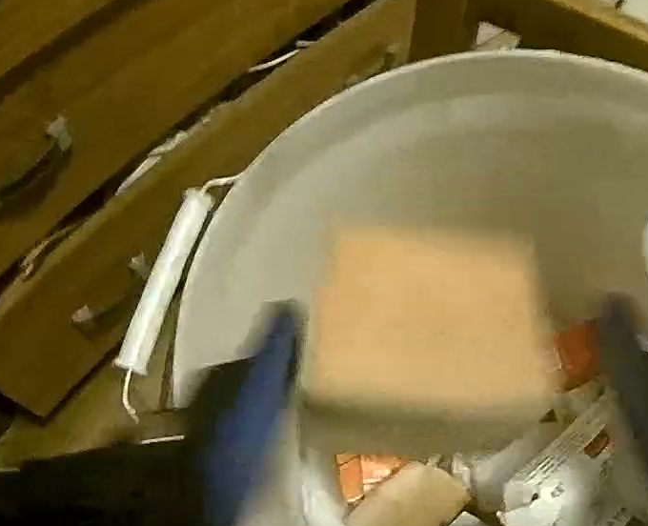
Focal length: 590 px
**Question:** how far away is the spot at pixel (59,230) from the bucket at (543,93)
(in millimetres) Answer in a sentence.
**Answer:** It's about 490 mm.

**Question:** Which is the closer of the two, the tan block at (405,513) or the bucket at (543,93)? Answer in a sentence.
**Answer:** It's the bucket.

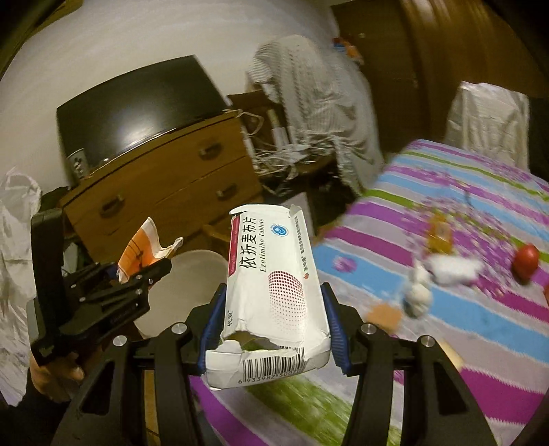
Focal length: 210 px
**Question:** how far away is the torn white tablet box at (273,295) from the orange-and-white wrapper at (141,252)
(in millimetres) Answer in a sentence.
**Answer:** It's about 190 mm.

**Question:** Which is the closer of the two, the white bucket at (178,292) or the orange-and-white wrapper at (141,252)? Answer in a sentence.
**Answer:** It's the orange-and-white wrapper.

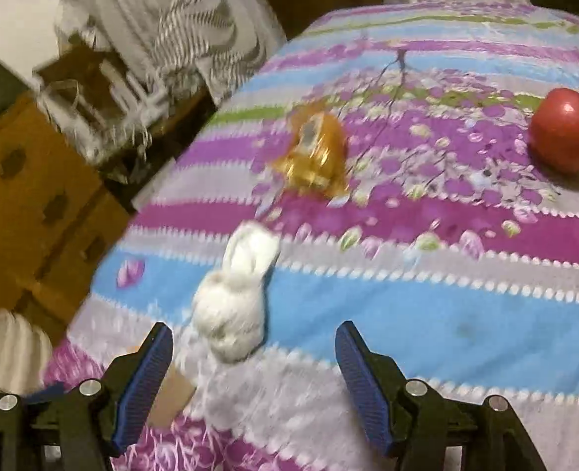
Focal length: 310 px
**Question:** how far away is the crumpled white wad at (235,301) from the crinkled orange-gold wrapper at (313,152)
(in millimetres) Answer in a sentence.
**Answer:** It's about 137 mm.

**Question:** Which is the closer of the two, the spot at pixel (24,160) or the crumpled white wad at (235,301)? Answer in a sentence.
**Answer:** It's the crumpled white wad at (235,301).

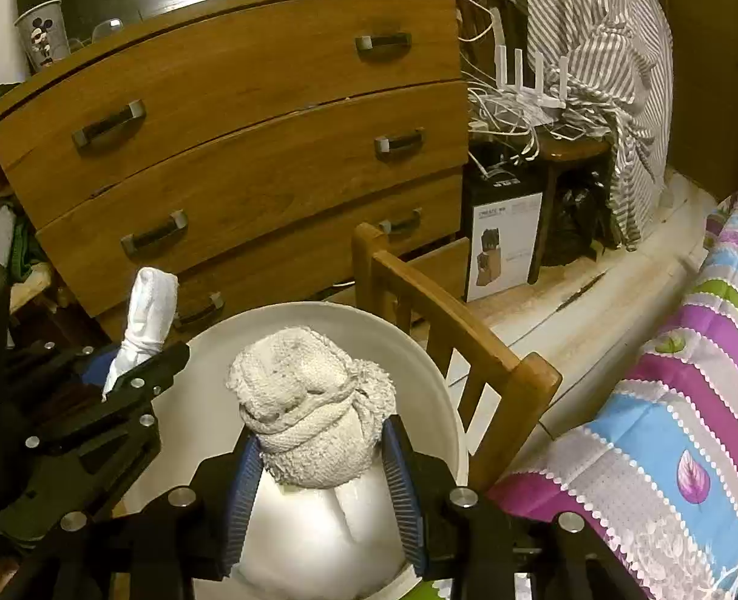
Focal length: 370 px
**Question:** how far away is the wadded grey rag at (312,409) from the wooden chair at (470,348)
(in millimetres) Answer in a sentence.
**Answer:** It's about 220 mm.

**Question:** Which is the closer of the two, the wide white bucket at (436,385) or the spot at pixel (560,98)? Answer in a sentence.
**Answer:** It's the wide white bucket at (436,385).

